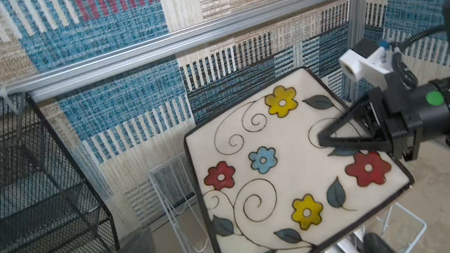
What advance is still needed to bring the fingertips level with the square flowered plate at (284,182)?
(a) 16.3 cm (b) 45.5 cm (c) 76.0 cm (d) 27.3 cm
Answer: a
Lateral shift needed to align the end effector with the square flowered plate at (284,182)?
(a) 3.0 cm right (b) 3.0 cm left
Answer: a
